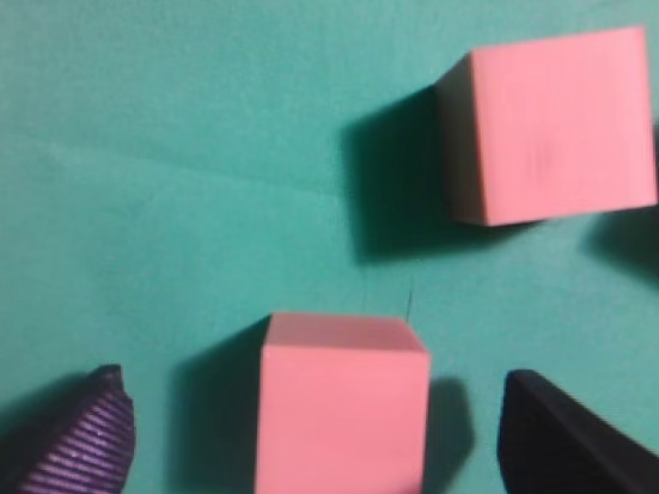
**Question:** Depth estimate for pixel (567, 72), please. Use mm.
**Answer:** The depth is 101 mm.

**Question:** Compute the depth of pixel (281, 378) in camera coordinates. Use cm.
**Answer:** Maybe 10.7 cm.

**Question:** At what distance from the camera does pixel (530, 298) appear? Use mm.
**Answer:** Looks like 137 mm.

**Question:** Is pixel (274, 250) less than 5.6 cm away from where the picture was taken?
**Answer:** No

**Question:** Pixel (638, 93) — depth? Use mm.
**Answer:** Roughly 102 mm.

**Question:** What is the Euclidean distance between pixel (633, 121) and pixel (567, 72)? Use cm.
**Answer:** About 1.4 cm.

